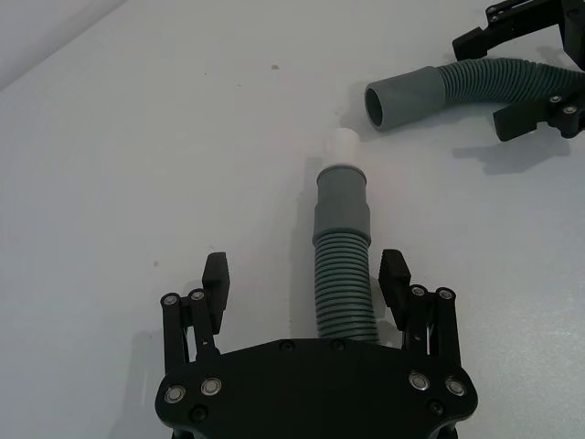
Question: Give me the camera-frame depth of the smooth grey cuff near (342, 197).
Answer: 14.2 cm

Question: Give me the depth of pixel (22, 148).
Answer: 18.1 cm

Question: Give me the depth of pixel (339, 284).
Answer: 13.4 cm

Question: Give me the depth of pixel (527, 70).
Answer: 19.2 cm

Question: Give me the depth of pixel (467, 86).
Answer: 19.4 cm

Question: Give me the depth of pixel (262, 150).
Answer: 18.5 cm

